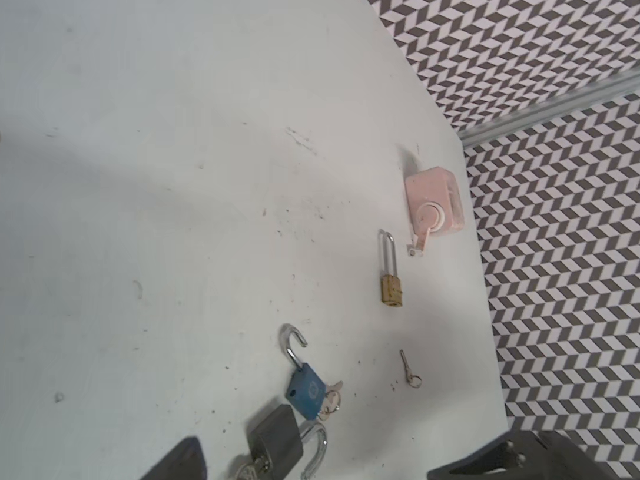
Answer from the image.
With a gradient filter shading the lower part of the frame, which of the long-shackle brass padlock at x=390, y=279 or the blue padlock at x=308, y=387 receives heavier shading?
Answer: the blue padlock
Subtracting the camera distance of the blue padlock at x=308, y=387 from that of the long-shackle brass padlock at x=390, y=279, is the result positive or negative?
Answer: positive
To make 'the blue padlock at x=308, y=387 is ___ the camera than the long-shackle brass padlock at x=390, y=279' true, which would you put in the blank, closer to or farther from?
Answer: closer to
